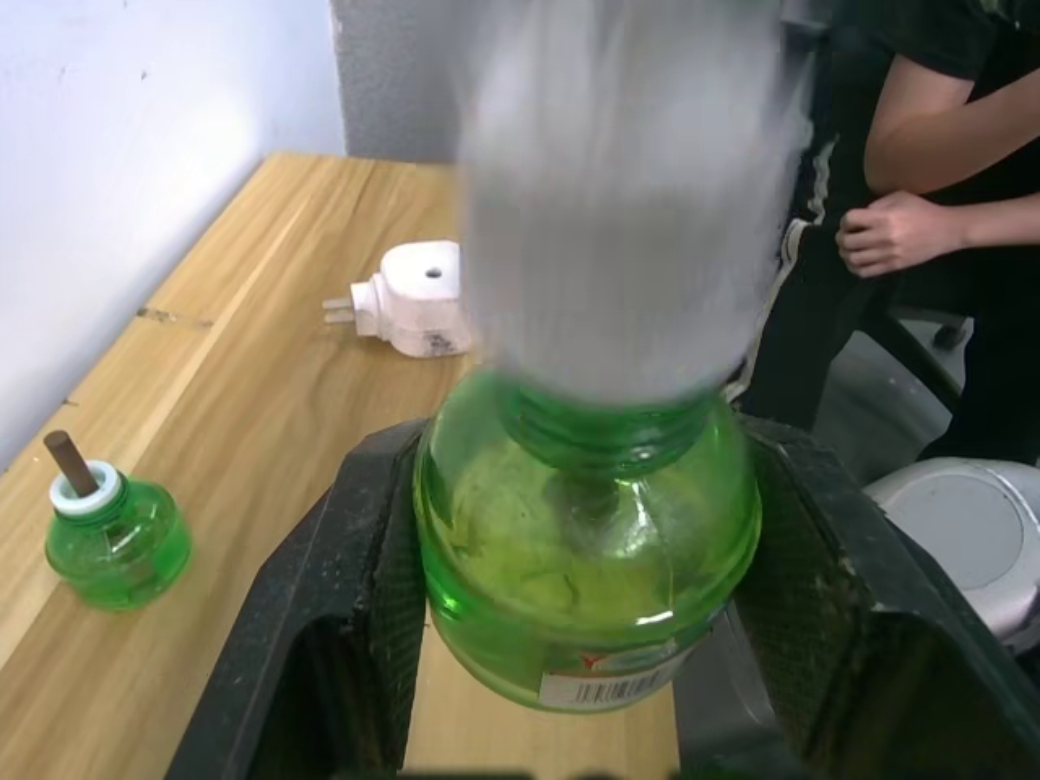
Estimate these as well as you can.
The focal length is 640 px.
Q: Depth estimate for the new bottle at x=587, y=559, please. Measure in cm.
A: 6.7 centimeters
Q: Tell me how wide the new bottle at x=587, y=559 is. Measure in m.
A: 0.039 meters
